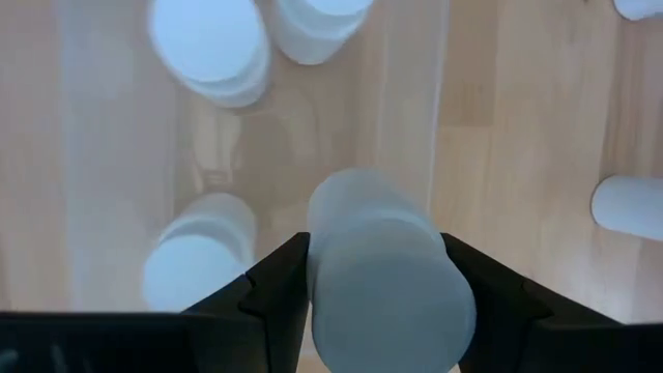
Less than 8 centimetres from the camera: is that where the spot at x=209, y=70 is? Return a boolean.
False
If you measured straight from the spot at x=279, y=260 to the pill bottle located at x=385, y=279 with a ruler, what would you get (centimeters)? Number only.
2.8
Judge whether the pill bottle located at x=385, y=279 lies more than 11 centimetres away from the camera. Return a boolean.
False
distance camera the spot at x=585, y=103
Measure in centimeters. Number only.
24.3
how much further back is the spot at x=627, y=39 compared to the spot at x=462, y=349
Measure in centimeters. Number only.
17.0
Which is farther away in this picture, the spot at x=88, y=251 or the spot at x=279, y=260?
spot at x=88, y=251
